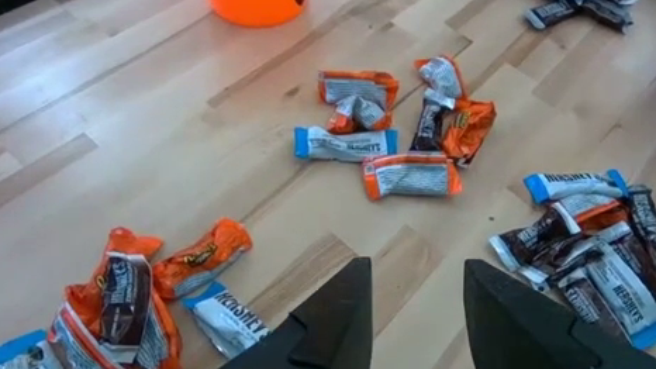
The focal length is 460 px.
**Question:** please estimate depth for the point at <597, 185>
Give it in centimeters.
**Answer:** roughly 38.1 cm

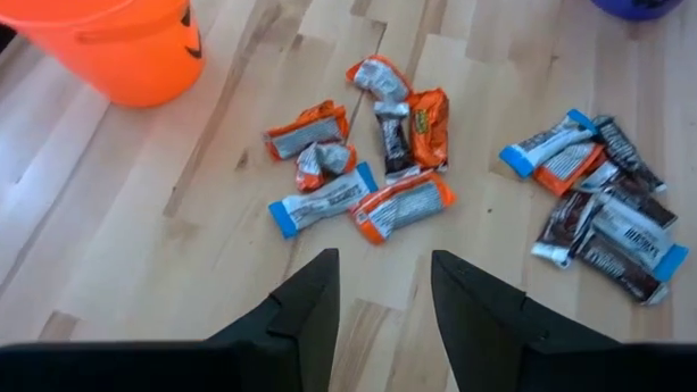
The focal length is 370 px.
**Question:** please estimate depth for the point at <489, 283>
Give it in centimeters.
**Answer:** roughly 8.2 cm

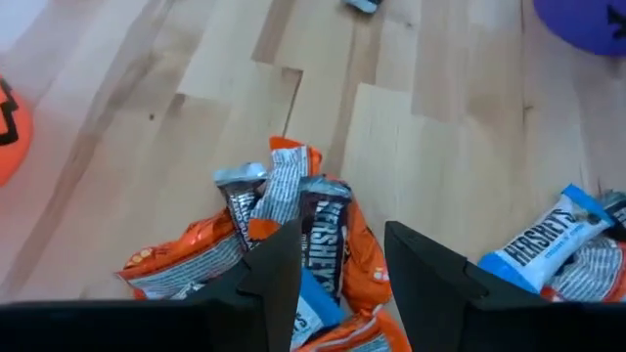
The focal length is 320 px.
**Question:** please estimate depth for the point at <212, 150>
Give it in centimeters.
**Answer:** roughly 21.7 cm

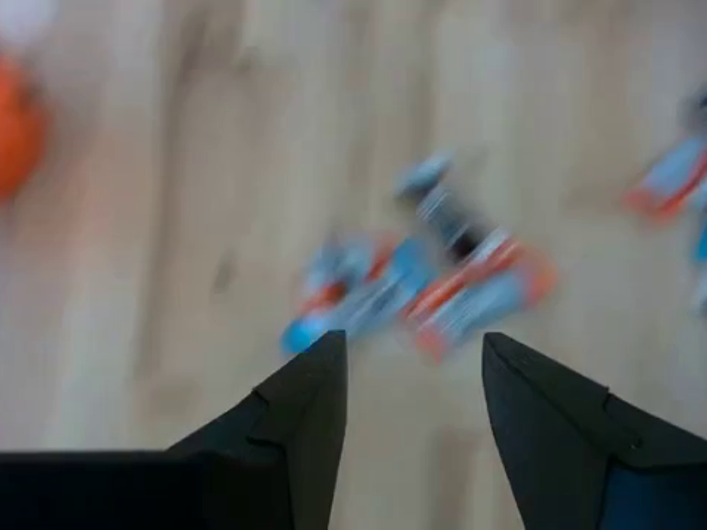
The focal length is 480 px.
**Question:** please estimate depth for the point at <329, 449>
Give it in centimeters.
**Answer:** roughly 8.3 cm

